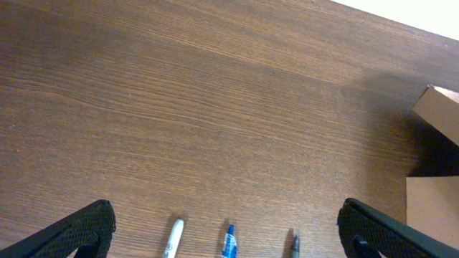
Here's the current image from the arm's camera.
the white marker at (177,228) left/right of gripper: left
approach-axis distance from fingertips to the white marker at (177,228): 105mm
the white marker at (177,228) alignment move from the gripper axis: left 56mm and down 132mm
